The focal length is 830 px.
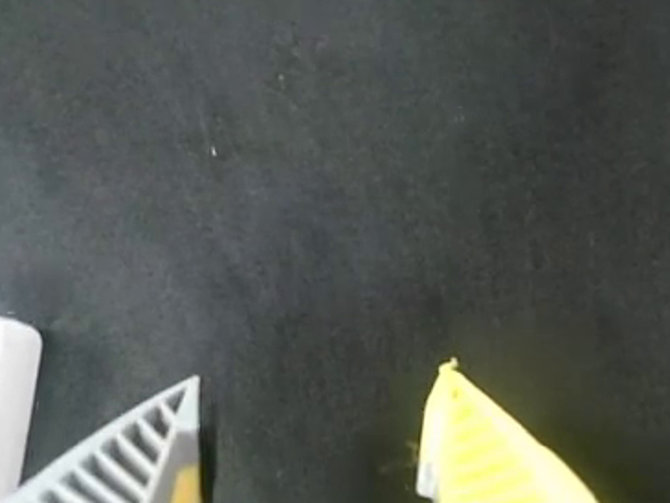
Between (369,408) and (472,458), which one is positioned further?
(369,408)

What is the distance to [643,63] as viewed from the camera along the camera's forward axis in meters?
0.162

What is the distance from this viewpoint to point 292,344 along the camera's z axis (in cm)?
15.3

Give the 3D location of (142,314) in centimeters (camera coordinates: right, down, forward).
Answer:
(-3.7, 1.2, 15.7)

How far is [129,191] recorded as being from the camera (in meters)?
0.163

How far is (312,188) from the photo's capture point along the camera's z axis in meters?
0.160

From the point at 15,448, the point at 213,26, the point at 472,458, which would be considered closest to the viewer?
the point at 472,458

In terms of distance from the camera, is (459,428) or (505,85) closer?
(459,428)

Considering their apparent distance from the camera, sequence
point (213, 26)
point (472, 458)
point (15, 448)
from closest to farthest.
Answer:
point (472, 458)
point (15, 448)
point (213, 26)

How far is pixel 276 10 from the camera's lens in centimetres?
17.0

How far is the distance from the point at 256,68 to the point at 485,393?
0.077m

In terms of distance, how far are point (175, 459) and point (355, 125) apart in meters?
0.080

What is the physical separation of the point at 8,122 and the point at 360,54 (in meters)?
0.073

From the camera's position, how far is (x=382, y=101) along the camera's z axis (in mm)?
164

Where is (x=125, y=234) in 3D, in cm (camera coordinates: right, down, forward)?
(-4.1, -0.3, 16.1)

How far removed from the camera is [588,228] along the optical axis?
15.5 centimetres

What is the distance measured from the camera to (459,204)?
0.158 meters

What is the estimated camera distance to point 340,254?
0.515ft

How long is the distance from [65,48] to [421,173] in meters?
0.078

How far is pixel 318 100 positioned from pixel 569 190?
50mm

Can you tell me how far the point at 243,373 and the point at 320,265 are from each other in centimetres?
2.5

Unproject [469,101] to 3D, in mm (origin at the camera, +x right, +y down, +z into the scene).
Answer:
(25, -28, 163)
